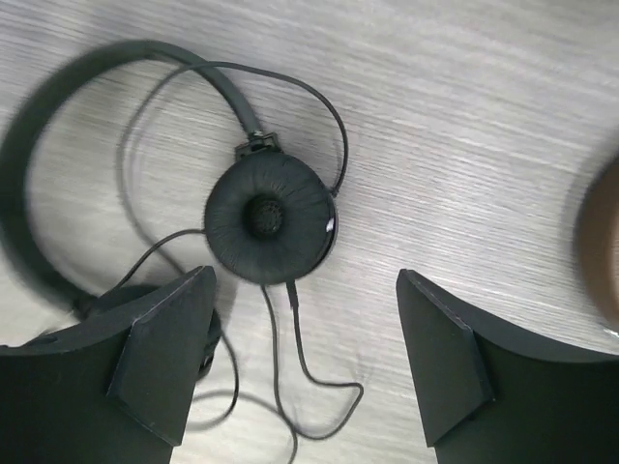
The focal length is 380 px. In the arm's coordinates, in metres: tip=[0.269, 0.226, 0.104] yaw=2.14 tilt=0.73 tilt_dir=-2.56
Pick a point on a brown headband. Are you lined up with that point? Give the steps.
Brown headband: pixel (598, 221)
Going straight down, the gripper lands at: (306, 259)
Gap right in the image ≈ 0.167 m
Gap up in the image ≈ 0.014 m
Image right, in the arm's axes = (cos(yaw), sin(yaw)) = (cos(2.14), sin(2.14)) = (-0.539, 0.842)
Image up, in the arm's axes = (-sin(yaw), cos(yaw)) = (-0.842, -0.539)
Move = gap right × image right + gap up × image up = 0.167 × (-0.539, 0.842) + 0.014 × (-0.842, -0.539) = (-0.102, 0.133) m
Goal = tip + move = (0.269, 0.226) + (-0.102, 0.133) = (0.167, 0.359) m
Length of the move = √((-0.102)² + 0.133²) = 0.168 m
Lined up (within 0.02 m)? 0.168 ≥ 0.02, so no
